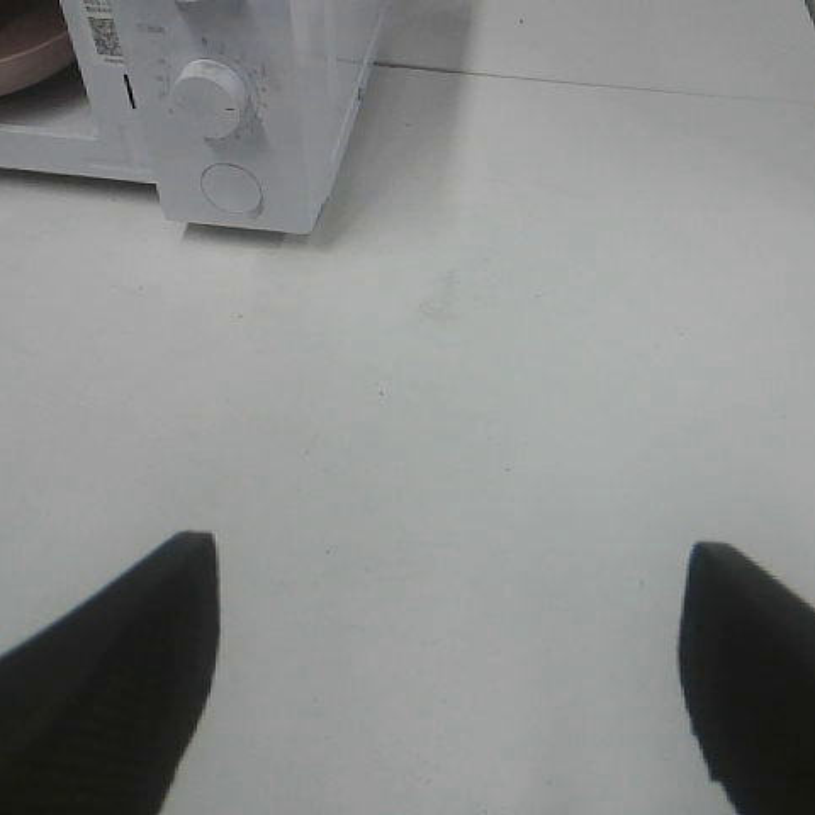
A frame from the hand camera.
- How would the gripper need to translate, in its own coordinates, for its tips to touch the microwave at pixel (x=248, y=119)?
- You'd move 4.3 inches to the left, 1.5 inches up and 15.3 inches forward.
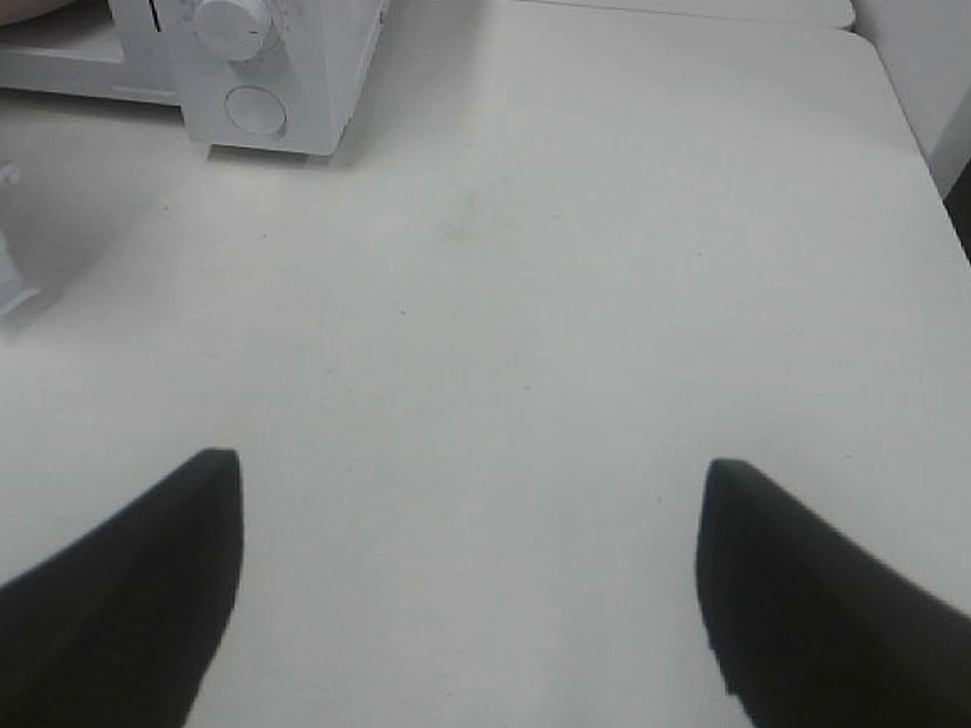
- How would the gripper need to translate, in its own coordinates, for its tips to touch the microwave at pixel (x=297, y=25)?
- You'd move 3.6 inches to the left, 1.8 inches up and 15.1 inches forward.
